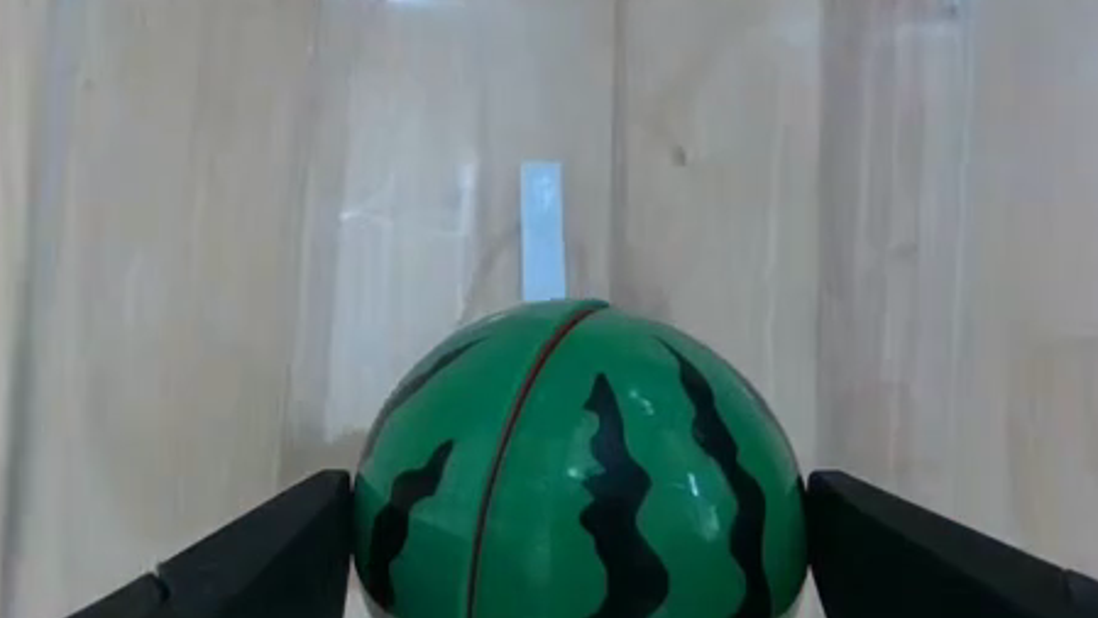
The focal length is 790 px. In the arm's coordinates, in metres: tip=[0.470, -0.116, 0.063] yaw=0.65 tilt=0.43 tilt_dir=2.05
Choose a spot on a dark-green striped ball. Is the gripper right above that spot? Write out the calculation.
Dark-green striped ball: pixel (580, 523)
Where the gripper would land: (590, 513)
Offset right in the picture: about -0.005 m
Offset up in the picture: about 0.001 m
Picture right, in the arm's axes = (cos(yaw), sin(yaw)) = (cos(0.65), sin(0.65)) = (0.796, 0.605)
Picture up, in the arm's axes = (-sin(yaw), cos(yaw)) = (-0.605, 0.796)
Move = offset right * picture right + offset up * picture up = -0.005 * (0.796, 0.605) + 0.001 * (-0.605, 0.796) = (-0.005, -0.002) m
Target = tip + move = (0.470, -0.116) + (-0.005, -0.002) = (0.465, -0.118) m
Length of the move = sqrt((-0.005)^2 + (-0.002)^2) = 0.005 m
Lined up (within 0.02 m)? 0.005 < 0.02, so yes
